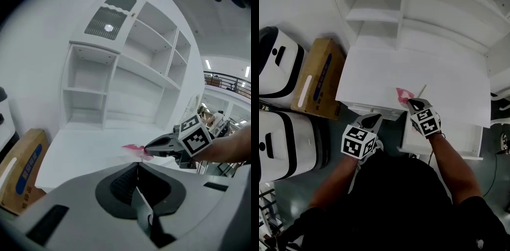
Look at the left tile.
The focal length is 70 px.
Could you check which is nearer to the camera, the packet @ (x=133, y=147) or pixel (x=151, y=117)?
Options: the packet @ (x=133, y=147) | pixel (x=151, y=117)
the packet @ (x=133, y=147)
How far does the camera sit from pixel (x=154, y=90)?
Options: 79.4 cm | 126.7 cm
79.4 cm
Hey, which is nearer the camera, pixel (x=162, y=148) or pixel (x=80, y=145)?
Options: pixel (x=80, y=145) | pixel (x=162, y=148)
pixel (x=162, y=148)
Less than 20 cm from the camera: is that where pixel (x=114, y=141) is?
Options: No | Yes
No
Guess how far pixel (x=157, y=113) is from the lens.
Options: 93.8 cm | 138.3 cm | 300.2 cm | 203.7 cm
93.8 cm
What is the distance between the camera and pixel (x=167, y=125)?
Options: 80.5 cm | 37.1 cm
80.5 cm
